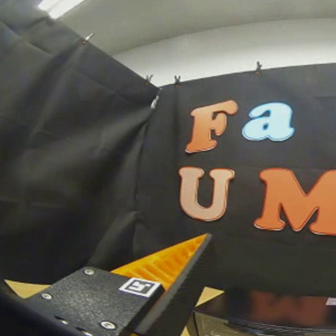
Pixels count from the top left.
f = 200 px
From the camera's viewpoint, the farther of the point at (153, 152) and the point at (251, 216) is the point at (153, 152).
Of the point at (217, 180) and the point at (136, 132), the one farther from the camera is the point at (136, 132).
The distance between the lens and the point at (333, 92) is 60 centimeters.
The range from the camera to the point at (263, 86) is 86 centimeters.
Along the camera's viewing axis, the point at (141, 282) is 8 centimeters out.
